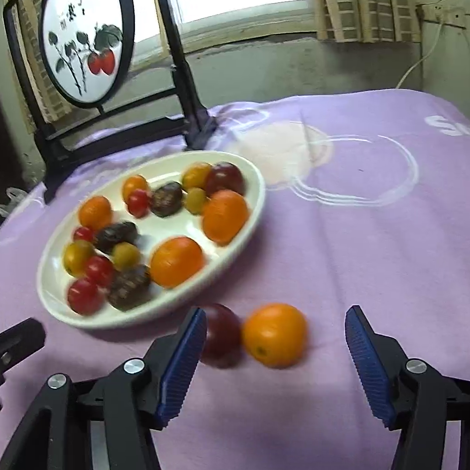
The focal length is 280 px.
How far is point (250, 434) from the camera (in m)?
0.13
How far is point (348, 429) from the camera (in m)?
0.12
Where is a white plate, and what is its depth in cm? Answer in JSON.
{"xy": [52, 280], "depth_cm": 21.6}
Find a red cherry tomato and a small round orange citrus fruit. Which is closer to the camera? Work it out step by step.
Red cherry tomato: at (86, 298), depth: about 18.3 cm
Small round orange citrus fruit: at (276, 331), depth: about 14.7 cm
Comparison: 14.7 < 18.3
Answer: small round orange citrus fruit
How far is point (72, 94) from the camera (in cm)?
38.0
